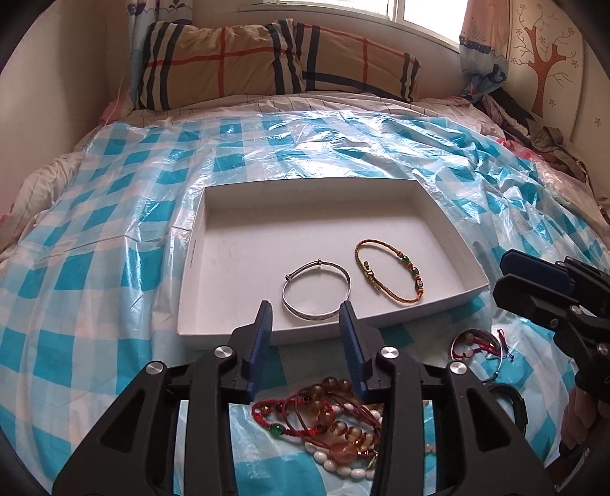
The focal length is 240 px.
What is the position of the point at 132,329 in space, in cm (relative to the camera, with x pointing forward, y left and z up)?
(16.5, 15.8, -7.4)

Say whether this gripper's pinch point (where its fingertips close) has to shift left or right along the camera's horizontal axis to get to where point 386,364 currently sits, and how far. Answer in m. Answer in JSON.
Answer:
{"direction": "right", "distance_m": 0.029}

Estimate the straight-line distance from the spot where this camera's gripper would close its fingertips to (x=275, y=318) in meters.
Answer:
0.072

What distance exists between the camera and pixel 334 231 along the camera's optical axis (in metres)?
0.267

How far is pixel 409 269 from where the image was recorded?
9.33 inches

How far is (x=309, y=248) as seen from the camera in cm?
24.8

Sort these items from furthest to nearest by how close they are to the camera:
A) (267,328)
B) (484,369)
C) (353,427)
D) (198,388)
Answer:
(484,369), (353,427), (267,328), (198,388)

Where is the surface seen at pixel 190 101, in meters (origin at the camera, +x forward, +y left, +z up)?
(0.647, 0.402, 0.523)

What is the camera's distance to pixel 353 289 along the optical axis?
0.713ft

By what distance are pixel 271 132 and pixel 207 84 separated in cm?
40.6

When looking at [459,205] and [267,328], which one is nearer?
[267,328]

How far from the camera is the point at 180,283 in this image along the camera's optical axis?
0.199 meters

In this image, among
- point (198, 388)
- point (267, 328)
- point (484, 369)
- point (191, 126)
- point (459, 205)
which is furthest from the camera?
point (191, 126)

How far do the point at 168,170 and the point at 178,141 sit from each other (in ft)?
0.558

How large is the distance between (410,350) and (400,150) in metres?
0.423

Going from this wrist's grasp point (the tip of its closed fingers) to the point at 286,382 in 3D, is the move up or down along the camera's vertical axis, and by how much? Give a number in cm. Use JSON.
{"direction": "down", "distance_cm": 6.5}

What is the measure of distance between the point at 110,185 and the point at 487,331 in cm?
62.0

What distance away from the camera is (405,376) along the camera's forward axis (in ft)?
0.204

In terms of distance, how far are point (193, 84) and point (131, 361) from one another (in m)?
0.850

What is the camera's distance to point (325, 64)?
70.7 cm

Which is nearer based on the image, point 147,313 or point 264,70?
point 147,313

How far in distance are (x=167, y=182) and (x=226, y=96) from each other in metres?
0.537

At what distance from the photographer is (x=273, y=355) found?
170mm

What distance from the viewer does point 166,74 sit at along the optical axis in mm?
550

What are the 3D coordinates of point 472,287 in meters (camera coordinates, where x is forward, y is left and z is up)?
(0.209, -0.188, -0.043)

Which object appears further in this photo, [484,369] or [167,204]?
[167,204]

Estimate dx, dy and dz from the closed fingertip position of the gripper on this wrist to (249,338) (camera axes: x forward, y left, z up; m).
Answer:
(-0.045, 0.021, 0.000)
